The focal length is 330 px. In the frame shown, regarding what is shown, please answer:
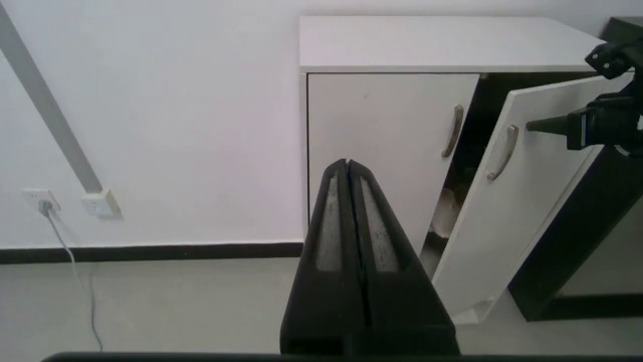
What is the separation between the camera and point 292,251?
1080 millimetres

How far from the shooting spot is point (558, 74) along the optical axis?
47.6 centimetres

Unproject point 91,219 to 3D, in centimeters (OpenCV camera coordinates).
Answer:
(-67.0, 10.2, 95.8)

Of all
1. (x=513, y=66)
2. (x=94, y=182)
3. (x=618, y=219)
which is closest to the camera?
(x=513, y=66)

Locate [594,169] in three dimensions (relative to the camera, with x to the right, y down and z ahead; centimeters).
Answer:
(59.6, -3.4, 70.6)

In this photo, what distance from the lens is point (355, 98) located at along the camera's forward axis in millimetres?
455

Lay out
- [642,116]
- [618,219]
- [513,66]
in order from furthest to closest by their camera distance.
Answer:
1. [618,219]
2. [513,66]
3. [642,116]

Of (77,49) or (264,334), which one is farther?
(264,334)

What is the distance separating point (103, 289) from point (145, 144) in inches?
20.71

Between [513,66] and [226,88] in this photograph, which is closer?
[513,66]

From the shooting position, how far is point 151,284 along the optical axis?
3.353 feet

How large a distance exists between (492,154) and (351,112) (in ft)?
0.689

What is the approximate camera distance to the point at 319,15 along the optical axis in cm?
64.3

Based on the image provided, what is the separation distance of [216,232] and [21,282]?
2.065ft

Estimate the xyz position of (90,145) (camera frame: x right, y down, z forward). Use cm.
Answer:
(-56.1, -9.7, 79.7)

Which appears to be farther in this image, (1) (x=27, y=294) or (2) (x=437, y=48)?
(1) (x=27, y=294)

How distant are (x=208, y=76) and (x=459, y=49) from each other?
50.2 cm

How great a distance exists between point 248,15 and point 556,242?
892mm

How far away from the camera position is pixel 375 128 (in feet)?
1.612

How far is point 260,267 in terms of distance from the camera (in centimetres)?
106.6

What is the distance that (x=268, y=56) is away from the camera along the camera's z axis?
68.9 cm

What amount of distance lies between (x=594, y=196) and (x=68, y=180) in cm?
127.4

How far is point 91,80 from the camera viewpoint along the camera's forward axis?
699 millimetres
